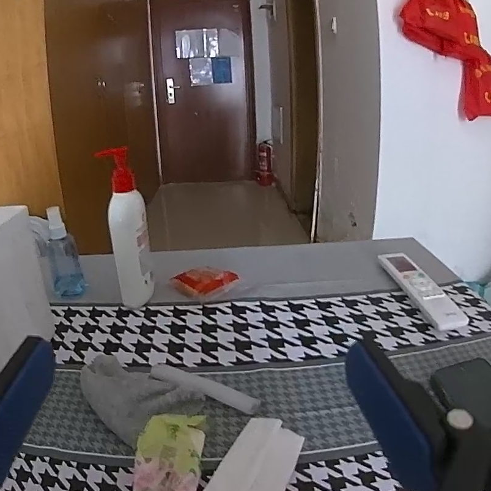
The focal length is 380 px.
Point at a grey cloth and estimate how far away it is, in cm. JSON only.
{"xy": [126, 394], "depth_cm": 30.2}
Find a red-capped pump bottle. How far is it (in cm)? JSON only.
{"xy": [130, 241], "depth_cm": 43.7}
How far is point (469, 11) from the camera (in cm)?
92.5
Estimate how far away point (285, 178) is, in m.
3.154
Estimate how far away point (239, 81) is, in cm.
360.9
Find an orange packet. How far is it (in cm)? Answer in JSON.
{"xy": [205, 279], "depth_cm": 47.9}
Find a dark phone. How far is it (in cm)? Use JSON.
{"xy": [480, 400], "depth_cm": 24.3}
